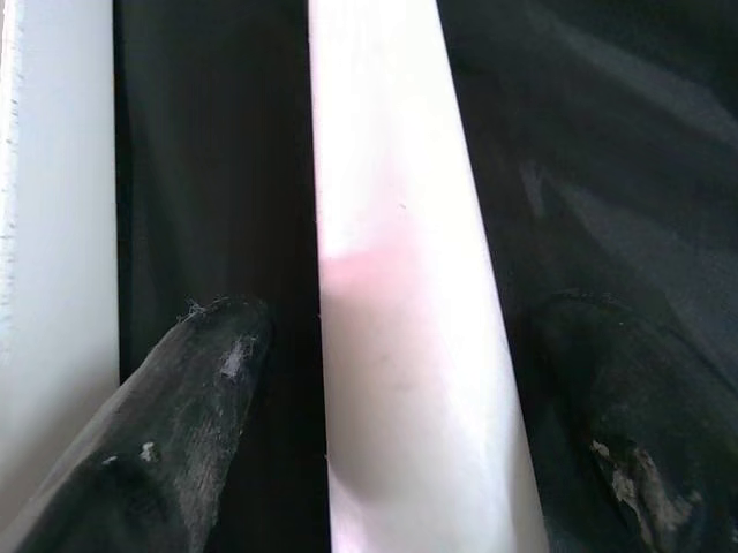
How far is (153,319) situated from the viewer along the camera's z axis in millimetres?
115

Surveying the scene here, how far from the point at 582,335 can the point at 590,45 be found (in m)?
0.093

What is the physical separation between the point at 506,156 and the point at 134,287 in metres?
0.104

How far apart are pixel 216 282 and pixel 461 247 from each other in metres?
0.064

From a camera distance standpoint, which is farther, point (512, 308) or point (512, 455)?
point (512, 308)

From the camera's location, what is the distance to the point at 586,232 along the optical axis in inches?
4.42

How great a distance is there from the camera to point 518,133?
125 millimetres

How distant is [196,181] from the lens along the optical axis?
5.15 inches

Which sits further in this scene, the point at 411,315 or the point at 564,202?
the point at 564,202

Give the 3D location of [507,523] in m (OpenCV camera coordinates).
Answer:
(0.022, 0.039, 0.071)

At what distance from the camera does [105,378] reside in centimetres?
9.8

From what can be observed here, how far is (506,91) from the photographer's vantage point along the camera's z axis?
13.1 centimetres

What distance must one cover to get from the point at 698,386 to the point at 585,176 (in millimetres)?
70

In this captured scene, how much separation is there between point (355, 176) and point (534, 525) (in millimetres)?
72

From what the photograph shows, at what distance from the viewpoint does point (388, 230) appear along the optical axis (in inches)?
3.54

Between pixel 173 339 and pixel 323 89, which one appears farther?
pixel 323 89

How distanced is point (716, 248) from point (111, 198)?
15.6 cm

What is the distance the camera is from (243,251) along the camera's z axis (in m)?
0.121

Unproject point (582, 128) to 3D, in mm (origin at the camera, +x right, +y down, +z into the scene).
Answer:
(58, -38, 122)

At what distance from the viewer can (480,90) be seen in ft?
0.436

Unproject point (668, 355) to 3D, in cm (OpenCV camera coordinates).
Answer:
(4.3, 1.2, 6.5)
